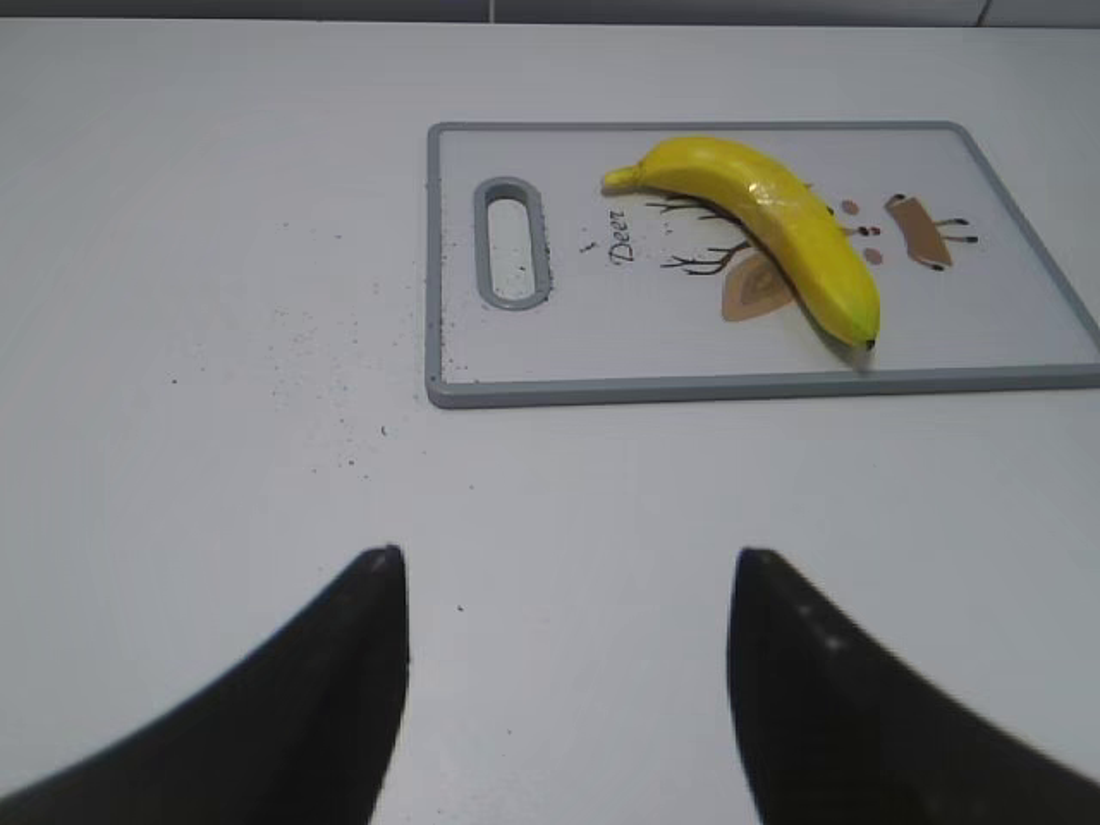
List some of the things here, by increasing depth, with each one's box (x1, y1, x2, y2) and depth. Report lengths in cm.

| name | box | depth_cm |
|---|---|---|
| gray cutting board | [426, 122, 1100, 407] | 45.6 |
| yellow banana | [603, 136, 880, 349] | 46.8 |

